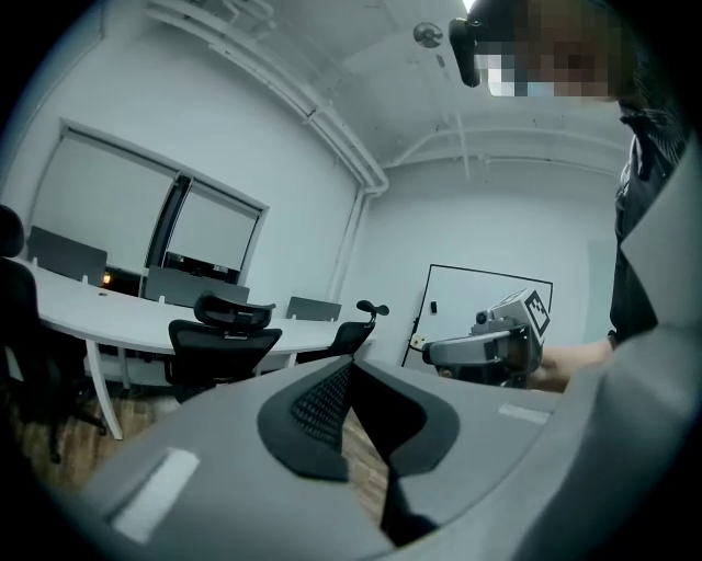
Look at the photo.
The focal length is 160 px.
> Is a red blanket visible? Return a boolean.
False
